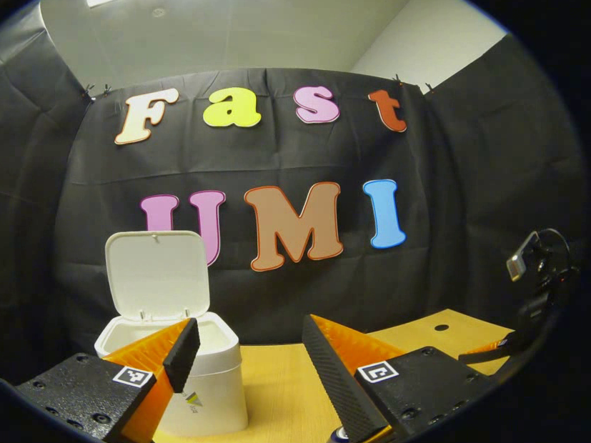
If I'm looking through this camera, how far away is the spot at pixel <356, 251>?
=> 30.2 inches.
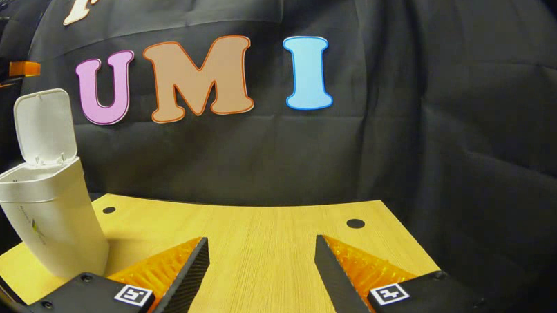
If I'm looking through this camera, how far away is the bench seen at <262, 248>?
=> 20.3 inches.
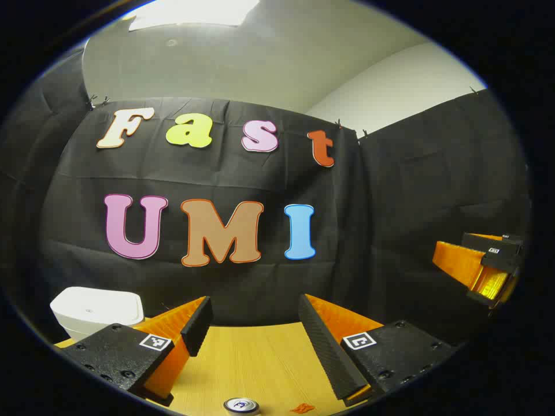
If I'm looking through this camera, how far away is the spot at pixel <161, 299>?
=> 21.0 inches.
